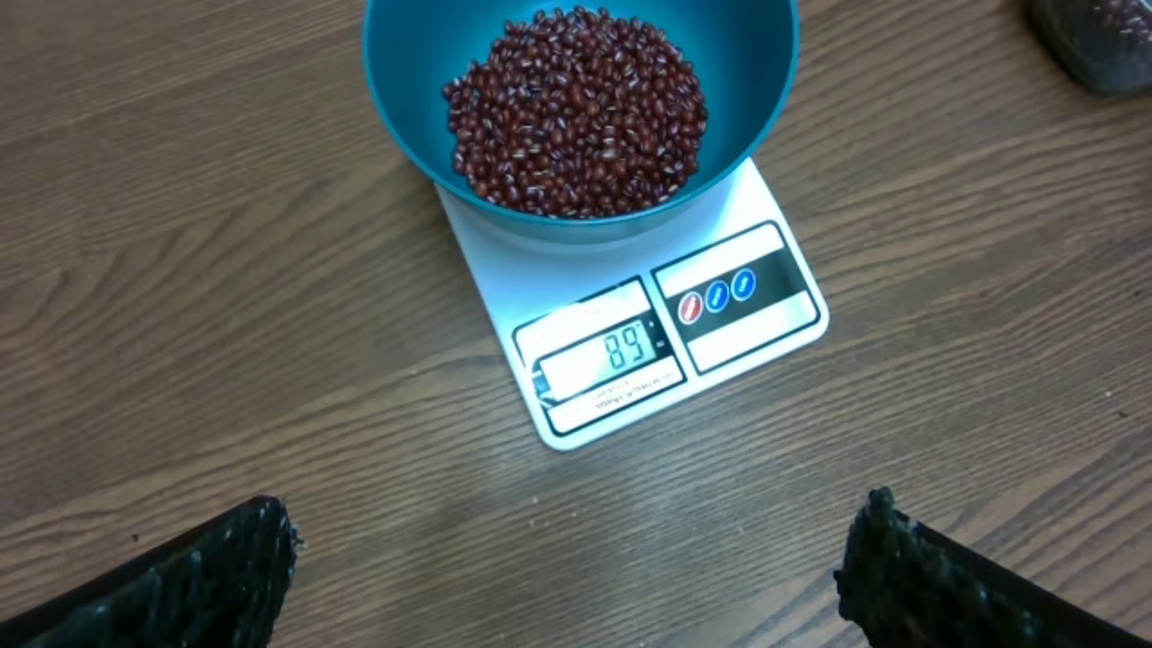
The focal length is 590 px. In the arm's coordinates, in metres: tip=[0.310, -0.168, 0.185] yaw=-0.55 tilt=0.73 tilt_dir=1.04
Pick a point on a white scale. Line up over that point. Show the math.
White scale: at (638, 317)
Going straight down, the gripper lands at: (580, 504)
Error right in the image ≈ 0.027 m
Error up in the image ≈ 0.086 m
Image right, in the arm's axes = (cos(yaw), sin(yaw)) = (cos(-0.55), sin(-0.55)) = (0.853, -0.523)
Image up, in the arm's axes = (-sin(yaw), cos(yaw)) = (0.523, 0.853)
Move = error right × image right + error up × image up = 0.027 × (0.853, -0.523) + 0.086 × (0.523, 0.853) = (0.068, 0.059) m
New position = tip + move = (0.310, -0.168) + (0.068, 0.059) = (0.378, -0.109) m
Length of the move = √(0.068² + 0.059²) = 0.090 m
Lined up to begin with (within 0.02 m)? 0.090 ≥ 0.02, so no
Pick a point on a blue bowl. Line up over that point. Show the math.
Blue bowl: at (733, 35)
Going straight down, the gripper lands at: (580, 504)
Error right in the image ≈ 0.068 m
Error up in the image ≈ 0.205 m
Image right, in the arm's axes = (cos(yaw), sin(yaw)) = (cos(-0.55), sin(-0.55)) = (0.853, -0.523)
Image up, in the arm's axes = (-sin(yaw), cos(yaw)) = (0.523, 0.853)
Move = error right × image right + error up × image up = 0.068 × (0.853, -0.523) + 0.205 × (0.523, 0.853) = (0.165, 0.139) m
New position = tip + move = (0.310, -0.168) + (0.165, 0.139) = (0.475, -0.029) m
Length of the move = √(0.165² + 0.139²) = 0.216 m
Lined up to begin with (within 0.02 m)? 0.216 ≥ 0.02, so no
